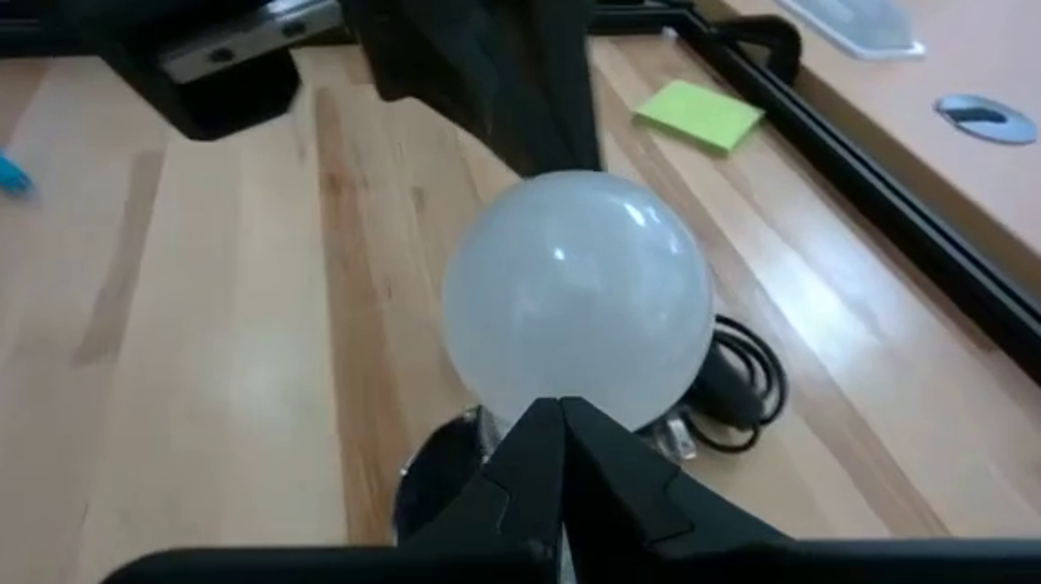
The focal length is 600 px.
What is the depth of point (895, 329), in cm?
31.2
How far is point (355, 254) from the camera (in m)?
0.317
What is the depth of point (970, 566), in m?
0.036
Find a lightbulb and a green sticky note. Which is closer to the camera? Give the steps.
Lightbulb: at (576, 278), depth ≈ 12.0 cm
Green sticky note: at (713, 117), depth ≈ 43.8 cm
Compare the depths: 12.0 < 43.8
Answer: lightbulb
